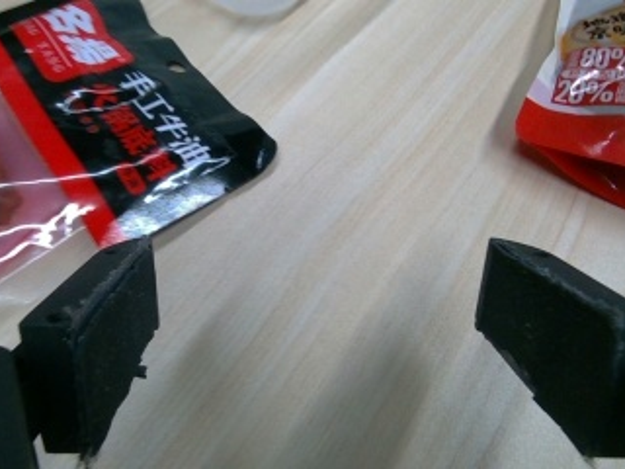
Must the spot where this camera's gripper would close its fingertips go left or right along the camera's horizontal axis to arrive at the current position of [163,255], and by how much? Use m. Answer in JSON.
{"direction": "left", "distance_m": 0.048}

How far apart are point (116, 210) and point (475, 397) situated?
11.6 cm

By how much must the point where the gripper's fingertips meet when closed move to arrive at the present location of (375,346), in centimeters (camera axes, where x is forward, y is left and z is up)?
(0.6, -1.6, -2.5)

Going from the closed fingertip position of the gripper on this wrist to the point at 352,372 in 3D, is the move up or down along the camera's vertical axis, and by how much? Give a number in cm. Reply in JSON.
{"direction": "down", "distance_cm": 3.1}

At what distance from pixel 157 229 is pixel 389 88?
0.102m

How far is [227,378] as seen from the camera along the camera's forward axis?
112 millimetres

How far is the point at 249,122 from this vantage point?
0.149m

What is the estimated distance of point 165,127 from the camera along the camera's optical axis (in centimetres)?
14.1

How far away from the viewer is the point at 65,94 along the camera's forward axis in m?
0.139

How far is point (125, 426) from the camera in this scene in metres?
0.104

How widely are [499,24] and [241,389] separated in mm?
182

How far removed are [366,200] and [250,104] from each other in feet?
0.189

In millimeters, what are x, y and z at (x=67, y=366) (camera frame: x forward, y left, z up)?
(58, 35, -19)

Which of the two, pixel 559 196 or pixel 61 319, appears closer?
pixel 61 319

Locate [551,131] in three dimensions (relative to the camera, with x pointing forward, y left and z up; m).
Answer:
(0.142, -0.077, 0.033)

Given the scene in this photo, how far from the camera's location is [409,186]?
0.145 metres

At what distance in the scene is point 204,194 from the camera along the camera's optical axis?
13.6 cm

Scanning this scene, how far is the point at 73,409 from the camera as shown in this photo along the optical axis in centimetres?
5.9

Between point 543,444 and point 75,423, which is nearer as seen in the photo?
point 75,423

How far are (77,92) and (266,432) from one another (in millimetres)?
127

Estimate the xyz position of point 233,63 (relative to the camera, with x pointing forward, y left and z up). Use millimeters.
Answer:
(167, 32, 68)

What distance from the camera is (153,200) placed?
0.130 meters

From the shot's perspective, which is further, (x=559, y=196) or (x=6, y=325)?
(x=559, y=196)

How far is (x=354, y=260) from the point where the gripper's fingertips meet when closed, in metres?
0.021

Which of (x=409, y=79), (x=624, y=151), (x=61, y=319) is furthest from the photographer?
(x=409, y=79)

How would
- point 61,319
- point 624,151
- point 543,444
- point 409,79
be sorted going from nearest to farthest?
1. point 61,319
2. point 543,444
3. point 624,151
4. point 409,79

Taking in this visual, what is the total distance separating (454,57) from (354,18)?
45 millimetres
